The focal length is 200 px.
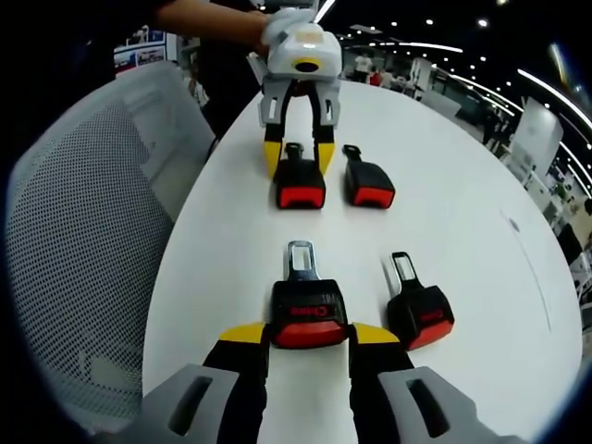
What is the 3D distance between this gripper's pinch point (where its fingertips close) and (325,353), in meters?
0.034

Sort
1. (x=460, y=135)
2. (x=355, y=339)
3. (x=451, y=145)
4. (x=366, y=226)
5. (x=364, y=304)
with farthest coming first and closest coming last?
(x=460, y=135)
(x=451, y=145)
(x=366, y=226)
(x=364, y=304)
(x=355, y=339)

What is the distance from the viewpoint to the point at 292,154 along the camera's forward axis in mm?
287

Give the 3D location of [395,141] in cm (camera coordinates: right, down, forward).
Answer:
(21.5, -20.5, 39.1)

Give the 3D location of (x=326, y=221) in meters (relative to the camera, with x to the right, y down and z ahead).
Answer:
(0.025, -0.009, 0.211)

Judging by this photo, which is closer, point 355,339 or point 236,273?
point 355,339

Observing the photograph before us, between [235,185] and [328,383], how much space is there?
239 millimetres

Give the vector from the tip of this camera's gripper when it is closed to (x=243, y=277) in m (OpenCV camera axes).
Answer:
(-0.056, -0.020, 0.036)

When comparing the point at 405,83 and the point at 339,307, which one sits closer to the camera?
the point at 339,307

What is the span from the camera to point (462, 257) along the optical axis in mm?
192

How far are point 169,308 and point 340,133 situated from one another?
0.415 m

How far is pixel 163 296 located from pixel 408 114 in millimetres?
942

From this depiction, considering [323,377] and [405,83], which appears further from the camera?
[405,83]

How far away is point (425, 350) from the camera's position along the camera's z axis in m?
0.125

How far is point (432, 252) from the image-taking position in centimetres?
19.4

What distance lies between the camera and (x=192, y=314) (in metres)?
0.134

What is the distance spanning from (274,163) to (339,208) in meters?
0.096

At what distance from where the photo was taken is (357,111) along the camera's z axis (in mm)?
523

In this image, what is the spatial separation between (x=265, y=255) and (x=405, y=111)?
89.2cm

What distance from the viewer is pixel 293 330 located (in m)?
0.104

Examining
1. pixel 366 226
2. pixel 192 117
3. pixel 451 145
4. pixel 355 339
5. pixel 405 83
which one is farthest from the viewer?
pixel 405 83

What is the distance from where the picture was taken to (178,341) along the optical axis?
0.116 m

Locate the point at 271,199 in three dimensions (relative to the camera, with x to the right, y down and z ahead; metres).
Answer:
(-0.037, -0.036, 0.226)

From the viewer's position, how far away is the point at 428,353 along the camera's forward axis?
12.2cm

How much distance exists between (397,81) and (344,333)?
4882mm

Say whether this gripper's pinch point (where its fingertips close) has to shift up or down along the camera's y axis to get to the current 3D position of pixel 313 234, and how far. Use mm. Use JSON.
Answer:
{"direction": "up", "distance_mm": 57}

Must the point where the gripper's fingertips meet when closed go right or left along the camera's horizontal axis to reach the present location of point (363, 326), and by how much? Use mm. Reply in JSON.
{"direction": "right", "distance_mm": 31}
